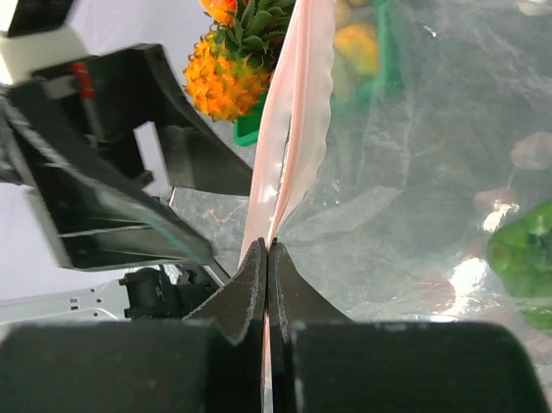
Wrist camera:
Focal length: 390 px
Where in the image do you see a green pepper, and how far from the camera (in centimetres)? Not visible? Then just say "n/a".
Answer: (541,255), 31.1 cm
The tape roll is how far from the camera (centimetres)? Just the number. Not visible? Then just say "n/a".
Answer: n/a
